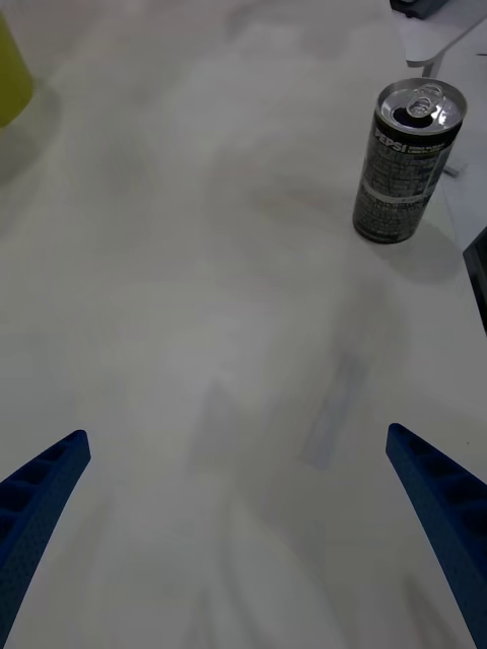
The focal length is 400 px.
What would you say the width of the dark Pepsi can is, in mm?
About 52 mm

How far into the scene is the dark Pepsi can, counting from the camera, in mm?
About 246 mm

